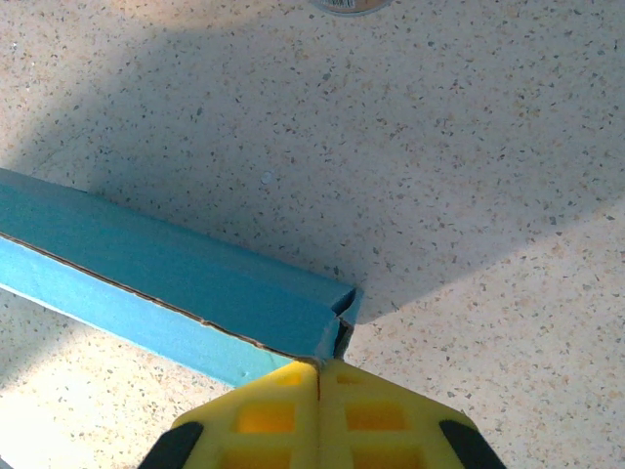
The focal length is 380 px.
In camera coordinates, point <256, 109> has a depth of 24.2 cm.
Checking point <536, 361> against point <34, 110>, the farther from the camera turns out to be point <34, 110>.
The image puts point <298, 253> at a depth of 23.8 cm.
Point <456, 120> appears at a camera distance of 21.9 cm.
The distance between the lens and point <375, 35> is 22.7 cm.
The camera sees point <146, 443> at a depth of 26.0 cm.
